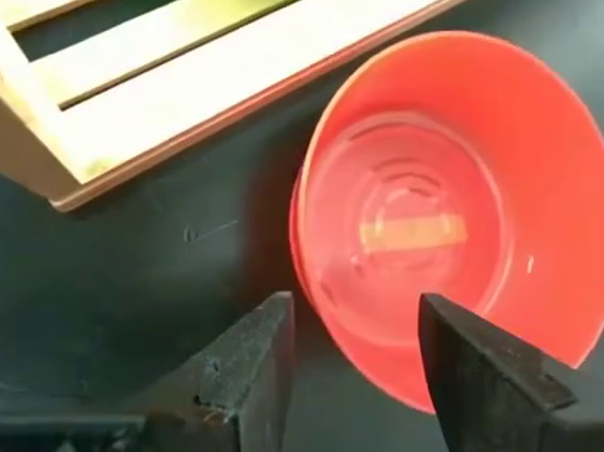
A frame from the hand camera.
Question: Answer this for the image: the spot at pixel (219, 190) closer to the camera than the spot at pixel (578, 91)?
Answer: yep

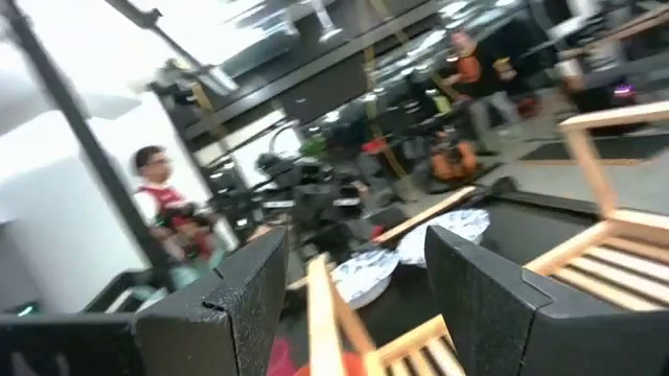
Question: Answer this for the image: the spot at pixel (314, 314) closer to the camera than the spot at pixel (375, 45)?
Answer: yep

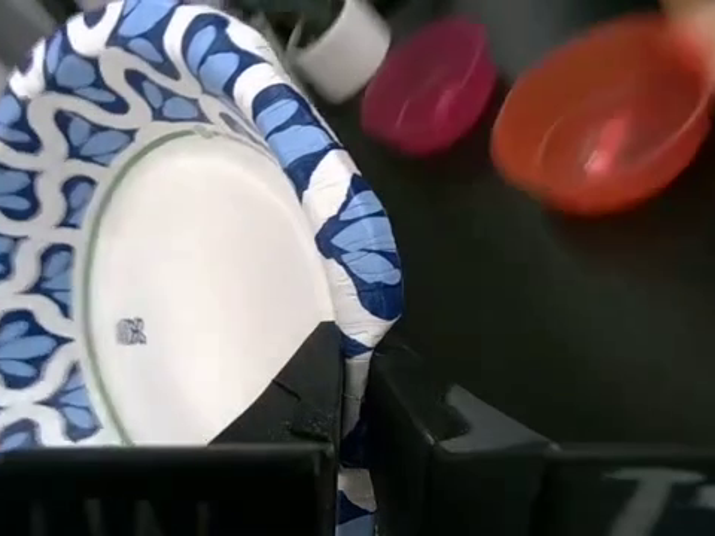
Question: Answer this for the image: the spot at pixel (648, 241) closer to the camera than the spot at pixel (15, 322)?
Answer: nope

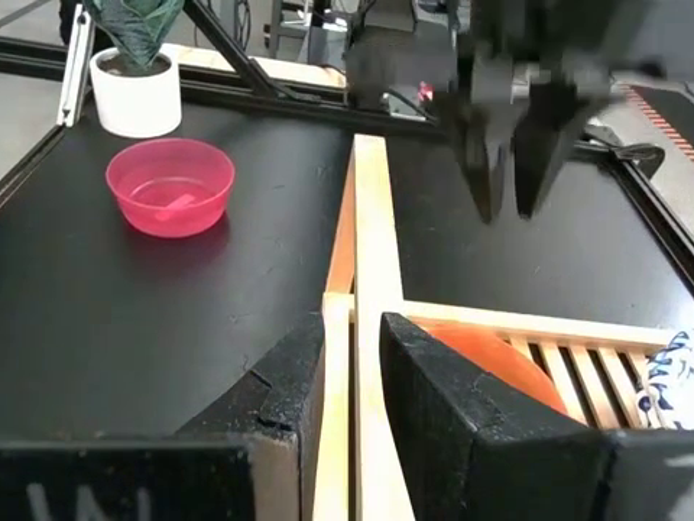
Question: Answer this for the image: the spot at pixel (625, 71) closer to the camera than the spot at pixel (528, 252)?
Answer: yep

